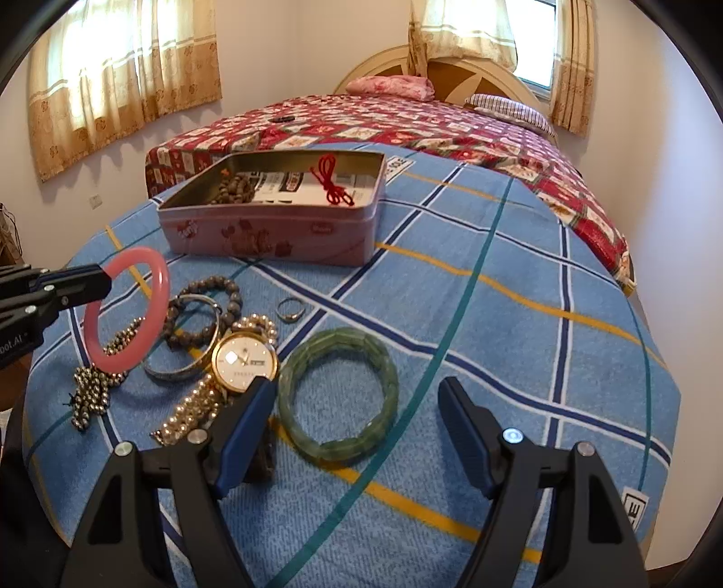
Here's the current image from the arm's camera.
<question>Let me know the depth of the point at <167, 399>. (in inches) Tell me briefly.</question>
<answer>The range from the camera to the point at <167, 399> is 5.0 in.</answer>
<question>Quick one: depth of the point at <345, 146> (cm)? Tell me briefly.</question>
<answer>In this image, the depth of the point at <345, 146> is roughly 39.2 cm.</answer>
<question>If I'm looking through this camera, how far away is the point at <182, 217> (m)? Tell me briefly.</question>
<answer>The camera sees the point at <182, 217> at a depth of 0.193 m.</answer>
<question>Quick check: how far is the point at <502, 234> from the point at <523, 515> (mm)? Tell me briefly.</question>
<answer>The Euclidean distance from the point at <502, 234> to the point at <523, 515> measures 247 mm.</answer>
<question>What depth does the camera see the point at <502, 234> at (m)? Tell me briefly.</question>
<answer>The point at <502, 234> is at a depth of 0.231 m.</answer>
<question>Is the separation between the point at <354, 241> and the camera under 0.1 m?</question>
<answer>No</answer>
